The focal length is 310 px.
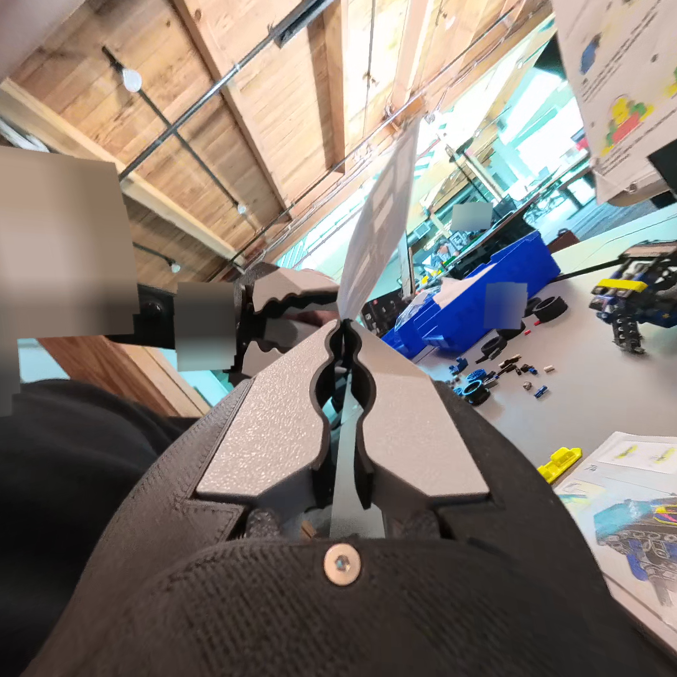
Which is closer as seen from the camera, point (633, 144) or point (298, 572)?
point (298, 572)

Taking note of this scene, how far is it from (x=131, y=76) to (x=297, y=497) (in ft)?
10.308

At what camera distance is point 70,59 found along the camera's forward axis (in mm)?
2114

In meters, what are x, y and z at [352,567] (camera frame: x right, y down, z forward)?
(0.002, 0.038, 0.050)

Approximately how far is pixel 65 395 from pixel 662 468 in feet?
1.524

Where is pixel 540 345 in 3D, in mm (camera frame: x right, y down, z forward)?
(286, 11, 433)

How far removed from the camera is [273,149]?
414.1 centimetres

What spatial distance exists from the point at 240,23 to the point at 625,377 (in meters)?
3.663

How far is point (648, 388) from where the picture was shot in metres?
0.240

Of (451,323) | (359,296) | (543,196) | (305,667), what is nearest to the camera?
(305,667)

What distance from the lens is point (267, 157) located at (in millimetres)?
3764

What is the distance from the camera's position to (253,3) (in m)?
2.578

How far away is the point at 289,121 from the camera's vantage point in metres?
3.920

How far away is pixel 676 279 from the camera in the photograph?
266mm

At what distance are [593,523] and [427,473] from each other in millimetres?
170

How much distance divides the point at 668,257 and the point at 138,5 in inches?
126.92

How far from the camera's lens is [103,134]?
2601 mm

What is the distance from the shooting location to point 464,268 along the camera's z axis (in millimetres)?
4090

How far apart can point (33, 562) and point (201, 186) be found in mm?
4370

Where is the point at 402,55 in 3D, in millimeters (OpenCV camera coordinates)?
(892, -3894, 4401)

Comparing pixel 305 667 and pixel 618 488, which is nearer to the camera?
pixel 305 667

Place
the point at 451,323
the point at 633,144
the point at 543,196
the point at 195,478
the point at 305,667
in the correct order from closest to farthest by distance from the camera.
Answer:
1. the point at 305,667
2. the point at 195,478
3. the point at 633,144
4. the point at 451,323
5. the point at 543,196
